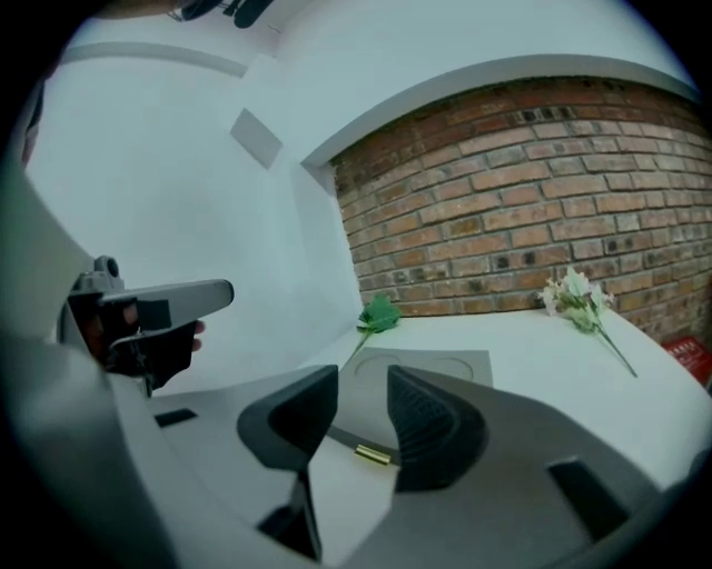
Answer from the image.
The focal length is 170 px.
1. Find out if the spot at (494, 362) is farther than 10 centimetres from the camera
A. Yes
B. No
A
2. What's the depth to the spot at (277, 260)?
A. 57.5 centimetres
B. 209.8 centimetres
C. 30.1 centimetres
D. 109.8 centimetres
A
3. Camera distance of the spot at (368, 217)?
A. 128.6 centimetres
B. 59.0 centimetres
B
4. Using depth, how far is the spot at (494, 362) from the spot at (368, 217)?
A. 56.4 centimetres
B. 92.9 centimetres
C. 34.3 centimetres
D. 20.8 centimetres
A
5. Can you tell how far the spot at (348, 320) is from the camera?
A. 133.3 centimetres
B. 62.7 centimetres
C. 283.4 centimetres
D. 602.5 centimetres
B
